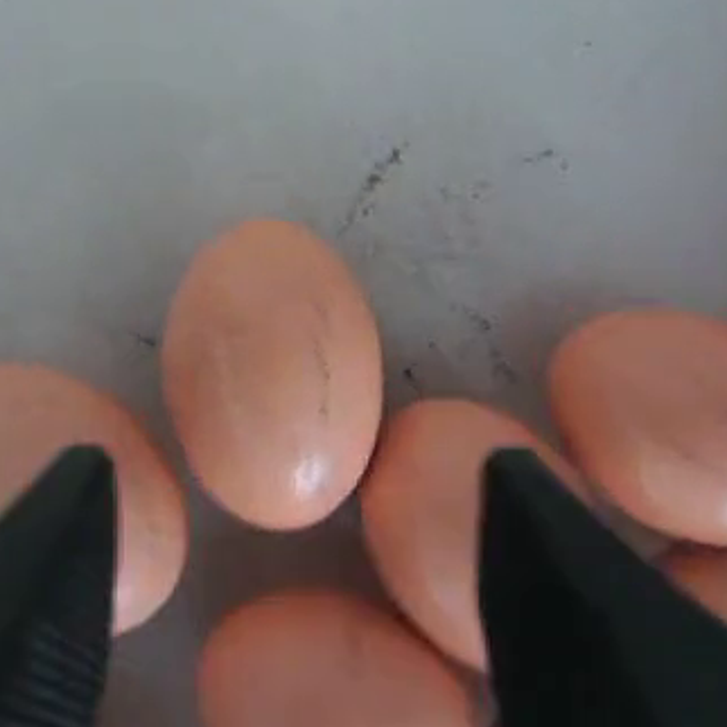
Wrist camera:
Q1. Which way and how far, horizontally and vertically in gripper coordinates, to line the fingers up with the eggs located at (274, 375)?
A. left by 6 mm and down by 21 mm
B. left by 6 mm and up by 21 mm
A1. A

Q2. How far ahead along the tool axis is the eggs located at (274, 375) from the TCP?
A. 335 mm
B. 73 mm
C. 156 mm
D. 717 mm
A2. B

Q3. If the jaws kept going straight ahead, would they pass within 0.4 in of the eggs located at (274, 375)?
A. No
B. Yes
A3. A

